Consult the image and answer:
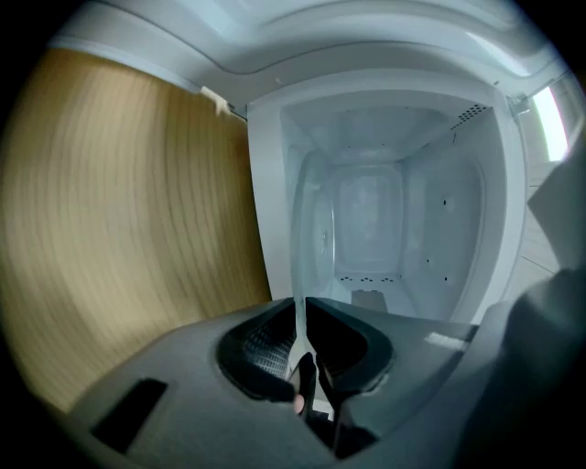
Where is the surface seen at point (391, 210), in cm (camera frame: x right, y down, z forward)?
(22.7, -5.6, 28.2)

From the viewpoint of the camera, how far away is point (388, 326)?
57mm

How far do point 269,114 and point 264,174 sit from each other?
0.046 m

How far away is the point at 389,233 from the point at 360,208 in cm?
9.4

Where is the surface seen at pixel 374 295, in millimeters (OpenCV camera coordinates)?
(175, 133, 260)

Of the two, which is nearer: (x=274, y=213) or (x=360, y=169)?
(x=274, y=213)

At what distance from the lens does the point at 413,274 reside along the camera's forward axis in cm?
23.6

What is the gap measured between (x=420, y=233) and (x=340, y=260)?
0.652 feet

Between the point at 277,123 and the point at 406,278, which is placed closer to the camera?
the point at 277,123

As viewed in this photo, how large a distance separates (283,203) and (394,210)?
30.5 centimetres

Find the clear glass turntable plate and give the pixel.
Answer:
(308,228)

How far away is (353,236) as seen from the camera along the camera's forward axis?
1.070ft

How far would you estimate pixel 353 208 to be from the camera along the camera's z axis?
312 millimetres

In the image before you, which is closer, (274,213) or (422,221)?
(274,213)

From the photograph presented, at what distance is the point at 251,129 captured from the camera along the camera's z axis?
89mm

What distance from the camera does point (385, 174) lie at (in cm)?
27.0

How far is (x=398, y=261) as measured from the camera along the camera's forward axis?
11.64 inches

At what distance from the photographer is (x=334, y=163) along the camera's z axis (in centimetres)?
28.1
